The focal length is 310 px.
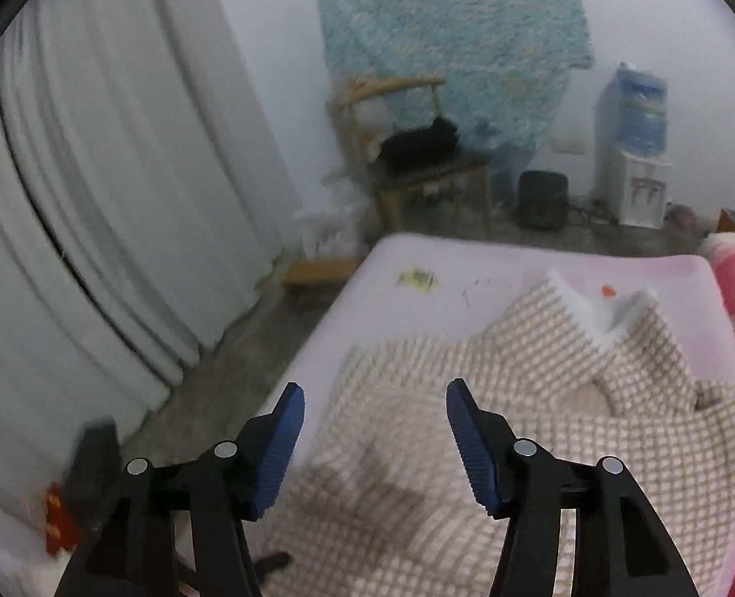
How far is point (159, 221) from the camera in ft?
3.34

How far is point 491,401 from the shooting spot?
270 millimetres

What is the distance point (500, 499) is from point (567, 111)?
163.4cm

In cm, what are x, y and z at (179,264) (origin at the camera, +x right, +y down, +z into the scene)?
(-79.3, -15.2, 113.5)

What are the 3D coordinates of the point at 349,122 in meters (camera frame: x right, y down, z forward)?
(-0.076, -0.717, 1.120)

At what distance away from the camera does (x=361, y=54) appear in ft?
3.78

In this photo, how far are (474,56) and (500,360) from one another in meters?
1.47

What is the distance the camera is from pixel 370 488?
0.794ft

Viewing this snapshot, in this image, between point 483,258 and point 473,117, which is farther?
point 473,117

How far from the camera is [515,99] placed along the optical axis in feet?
3.70

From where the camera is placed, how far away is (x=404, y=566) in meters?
0.18

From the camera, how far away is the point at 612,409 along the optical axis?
0.21 metres

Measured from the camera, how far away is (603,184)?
1.15 m

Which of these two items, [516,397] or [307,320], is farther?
[307,320]

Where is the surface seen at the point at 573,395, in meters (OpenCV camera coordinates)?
(0.200, 0.093, 0.243)

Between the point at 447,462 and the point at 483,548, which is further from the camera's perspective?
the point at 447,462

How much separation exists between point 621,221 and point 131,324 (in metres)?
2.21

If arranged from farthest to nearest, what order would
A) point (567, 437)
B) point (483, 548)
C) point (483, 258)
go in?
point (483, 258), point (567, 437), point (483, 548)

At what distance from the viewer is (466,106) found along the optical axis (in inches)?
49.65

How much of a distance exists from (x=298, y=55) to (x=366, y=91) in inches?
22.39

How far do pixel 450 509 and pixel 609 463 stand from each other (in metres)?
0.20

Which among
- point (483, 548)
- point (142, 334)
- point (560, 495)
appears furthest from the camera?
point (142, 334)

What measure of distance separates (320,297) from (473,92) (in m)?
1.21
